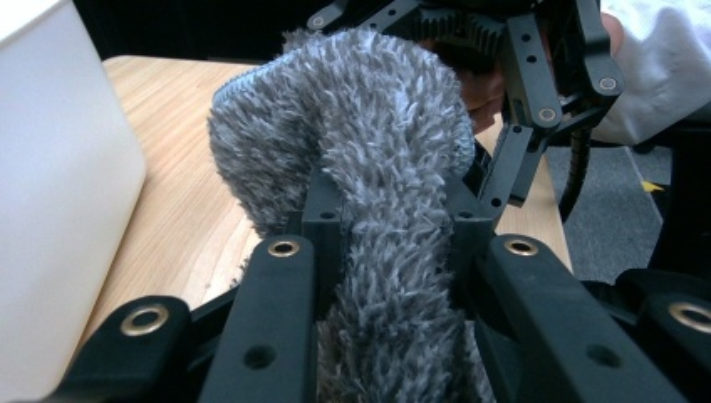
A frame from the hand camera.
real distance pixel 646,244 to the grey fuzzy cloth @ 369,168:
141.2 centimetres
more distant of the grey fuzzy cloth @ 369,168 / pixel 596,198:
pixel 596,198
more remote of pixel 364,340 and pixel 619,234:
pixel 619,234
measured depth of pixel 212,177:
32.7 centimetres
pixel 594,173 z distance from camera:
141.7 centimetres
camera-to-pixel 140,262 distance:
25.6 centimetres
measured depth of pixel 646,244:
114.9 centimetres
